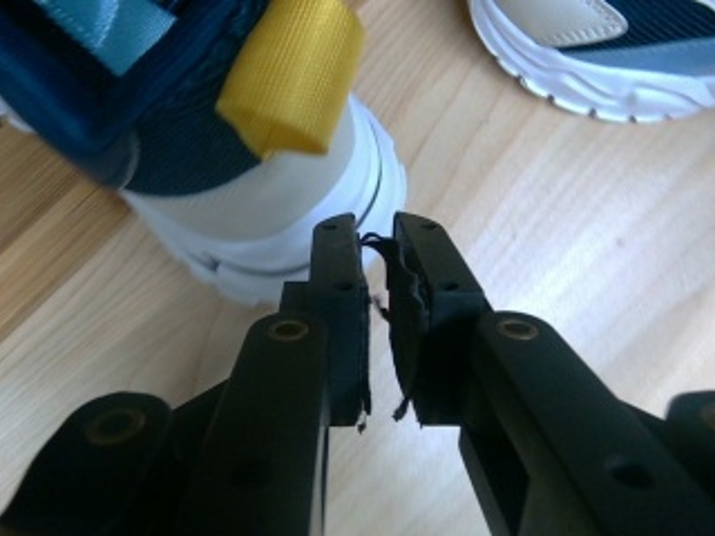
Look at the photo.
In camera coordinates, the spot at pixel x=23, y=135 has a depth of 18.2 cm.
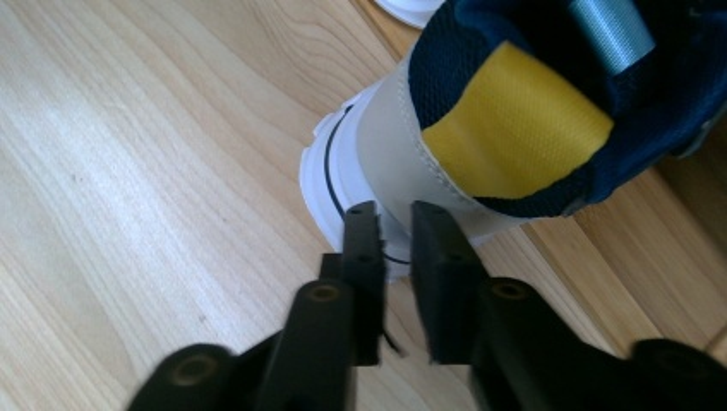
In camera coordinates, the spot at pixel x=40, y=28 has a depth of 16.4 cm.
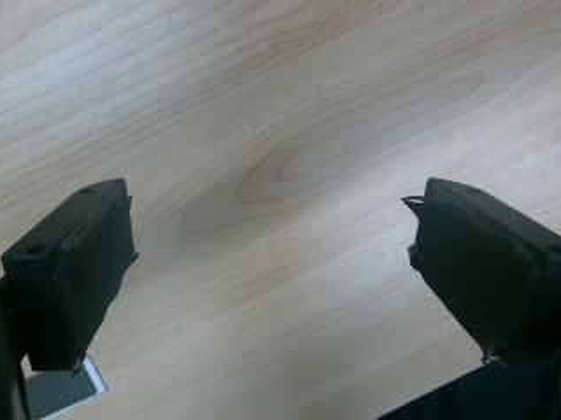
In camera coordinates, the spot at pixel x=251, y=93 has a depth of 17.5 cm.
